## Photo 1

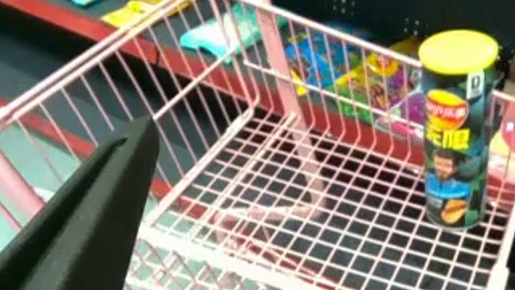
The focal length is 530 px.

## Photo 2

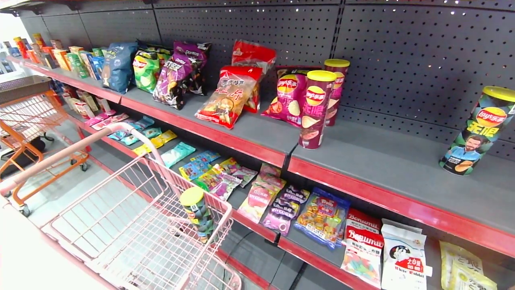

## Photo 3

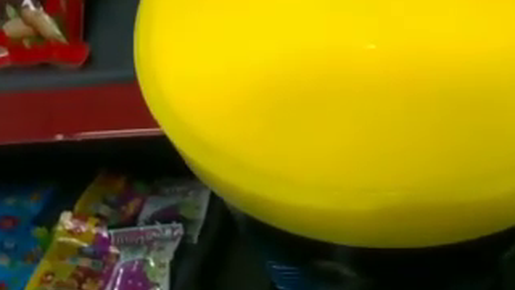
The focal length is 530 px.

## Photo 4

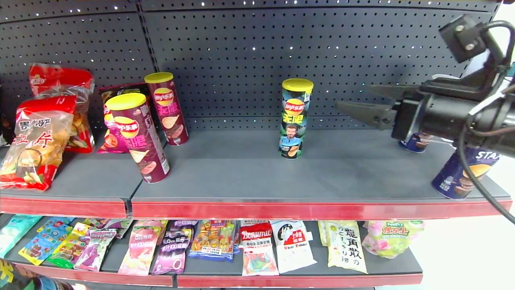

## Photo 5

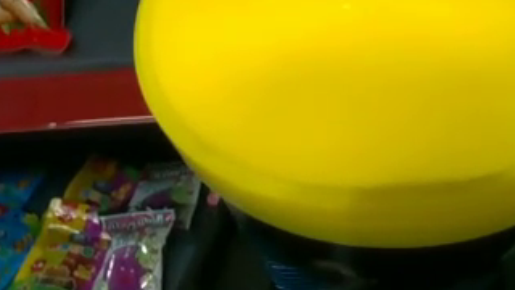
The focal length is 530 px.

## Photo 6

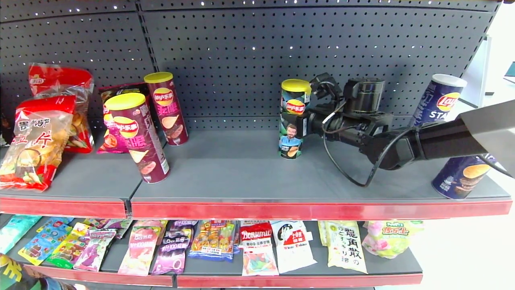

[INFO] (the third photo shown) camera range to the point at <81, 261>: 79 centimeters
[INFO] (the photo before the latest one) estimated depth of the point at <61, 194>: 88 centimeters
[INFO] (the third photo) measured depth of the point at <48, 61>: 43 centimeters
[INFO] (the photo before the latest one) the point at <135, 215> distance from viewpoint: 78 centimeters
